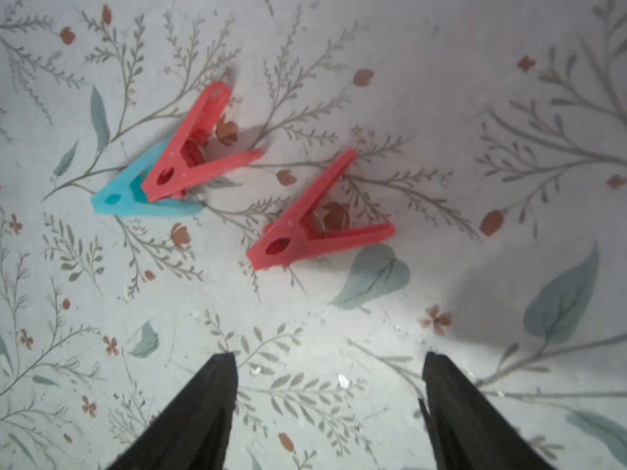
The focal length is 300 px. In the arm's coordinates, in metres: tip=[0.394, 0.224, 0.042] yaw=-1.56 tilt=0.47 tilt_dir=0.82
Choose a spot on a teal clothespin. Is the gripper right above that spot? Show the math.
Teal clothespin: at (120, 200)
Spot straight below the gripper: (352, 330)
Error right in the picture ~ -0.103 m
Error up in the picture ~ 0.045 m
Picture right, in the arm's axes = (cos(yaw), sin(yaw)) = (cos(-1.56), sin(-1.56)) = (0.011, -1.000)
Picture up, in the arm's axes = (-sin(yaw), cos(yaw)) = (1.000, 0.011)
Move = error right * picture right + error up * picture up = -0.103 * (0.011, -1.000) + 0.045 * (1.000, 0.011) = (0.044, 0.103) m
New position = tip + move = (0.394, 0.224) + (0.044, 0.103) = (0.438, 0.327) m
Distance to move = sqrt(0.044**2 + 0.103**2) = 0.112 m
Lined up (within 0.02 m)? 0.112 >= 0.02, so no
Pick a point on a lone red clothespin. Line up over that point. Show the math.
Lone red clothespin: at (311, 228)
Spot straight below the gripper: (352, 330)
Error right in the picture ~ -0.015 m
Error up in the picture ~ 0.040 m
Picture right, in the arm's axes = (cos(yaw), sin(yaw)) = (cos(-1.56), sin(-1.56)) = (0.011, -1.000)
Picture up, in the arm's axes = (-sin(yaw), cos(yaw)) = (1.000, 0.011)
Move = error right * picture right + error up * picture up = -0.015 * (0.011, -1.000) + 0.040 * (1.000, 0.011) = (0.040, 0.015) m
New position = tip + move = (0.394, 0.224) + (0.040, 0.015) = (0.434, 0.239) m
Distance to move = sqrt(0.040**2 + 0.015**2) = 0.043 m
Lined up already (within 0.02 m)? 0.043 >= 0.02, so no
